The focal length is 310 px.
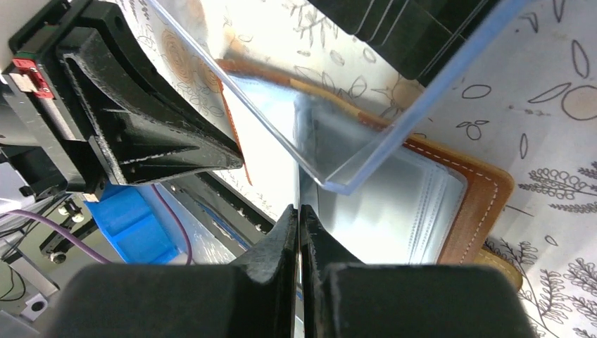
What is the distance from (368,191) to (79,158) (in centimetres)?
16.5

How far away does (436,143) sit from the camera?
0.367 ft

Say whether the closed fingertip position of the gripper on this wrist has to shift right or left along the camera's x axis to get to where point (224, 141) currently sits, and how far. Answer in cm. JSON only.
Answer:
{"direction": "left", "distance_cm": 5.3}

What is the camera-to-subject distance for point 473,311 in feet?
0.101

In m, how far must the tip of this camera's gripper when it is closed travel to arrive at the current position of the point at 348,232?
0.044

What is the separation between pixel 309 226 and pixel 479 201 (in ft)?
0.203

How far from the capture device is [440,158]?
112mm

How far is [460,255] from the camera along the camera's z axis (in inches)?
5.00

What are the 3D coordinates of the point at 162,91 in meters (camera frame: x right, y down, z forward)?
(-0.085, -0.050, 0.187)

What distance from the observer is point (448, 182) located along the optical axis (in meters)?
0.113

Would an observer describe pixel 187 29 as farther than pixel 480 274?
Yes

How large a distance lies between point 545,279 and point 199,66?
0.219 m

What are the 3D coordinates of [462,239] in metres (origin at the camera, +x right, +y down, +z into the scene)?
(0.065, 0.027, 0.122)

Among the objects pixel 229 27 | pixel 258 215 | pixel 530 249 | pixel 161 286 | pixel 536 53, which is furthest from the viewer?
pixel 258 215

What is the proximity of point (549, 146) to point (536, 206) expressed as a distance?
0.89 inches

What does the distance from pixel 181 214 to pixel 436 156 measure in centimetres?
48.3

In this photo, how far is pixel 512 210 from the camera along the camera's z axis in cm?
10.5

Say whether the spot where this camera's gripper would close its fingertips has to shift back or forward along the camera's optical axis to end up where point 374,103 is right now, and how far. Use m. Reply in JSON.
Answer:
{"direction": "back", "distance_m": 0.027}

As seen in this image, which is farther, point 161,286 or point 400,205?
point 400,205

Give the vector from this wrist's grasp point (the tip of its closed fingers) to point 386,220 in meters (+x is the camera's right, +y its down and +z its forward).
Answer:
(0.043, 0.005, 0.000)

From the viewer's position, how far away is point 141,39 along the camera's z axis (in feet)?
0.836

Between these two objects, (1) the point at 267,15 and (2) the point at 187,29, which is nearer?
(1) the point at 267,15

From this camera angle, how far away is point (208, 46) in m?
0.186

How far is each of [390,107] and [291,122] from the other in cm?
6.1

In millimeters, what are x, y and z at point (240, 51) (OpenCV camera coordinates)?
(-33, -67, 167)

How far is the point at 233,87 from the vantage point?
18.4cm

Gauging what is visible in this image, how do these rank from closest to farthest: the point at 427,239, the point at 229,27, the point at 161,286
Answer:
the point at 161,286 → the point at 427,239 → the point at 229,27
